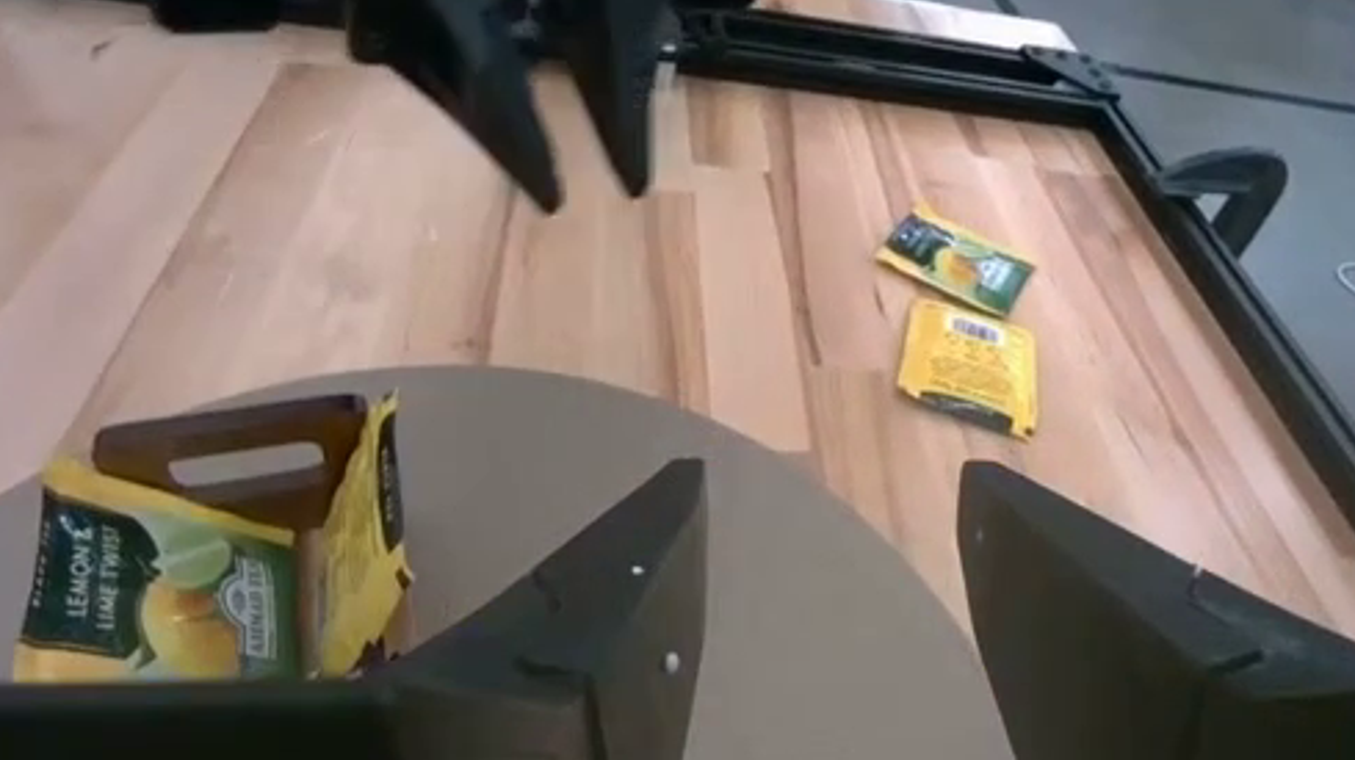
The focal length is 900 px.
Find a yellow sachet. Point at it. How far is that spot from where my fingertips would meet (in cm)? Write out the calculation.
Where the fingertips would meet: at (845, 498), depth ≈ 10.9 cm
Yellow sachet: at (966, 377), depth ≈ 42.0 cm
Ahead = object depth - fingertip depth = 42.0 - 10.9 = 31.1 cm
Right of the fingertips ≈ 8.7 cm
Down from the fingertips ≈ -0.4 cm
Straight-line distance = sqrt(ahead^2 + right^2 + down^2) = sqrt(31.1^2 + 8.7^2 + (-0.4)^2) = 32.3 cm
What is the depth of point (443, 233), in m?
0.426
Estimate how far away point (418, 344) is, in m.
0.373
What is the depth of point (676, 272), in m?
0.438
